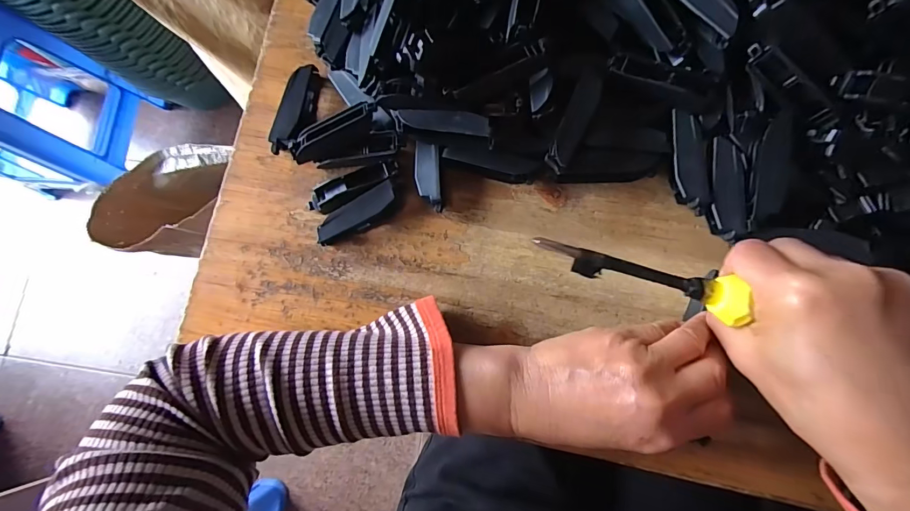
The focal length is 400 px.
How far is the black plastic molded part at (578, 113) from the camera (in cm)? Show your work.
Opposite edges: (597, 69), (553, 169)
Real size ≈ 7.3 cm
Apparent size = √((597 − 553)² + (169 − 69)²) = 109 px
Depth = focal length × real size ÷ apparent size = 400 × 7.3 ÷ 109 = 26.8 cm
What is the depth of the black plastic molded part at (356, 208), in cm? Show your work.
Opposite edges: (317, 239), (396, 192)
Real size ≈ 6.8 cm
Apparent size = √((396 − 317)² + (239 − 192)²) = 92 px
Depth = focal length × real size ÷ apparent size = 400 × 6.8 ÷ 92 = 29.6 cm
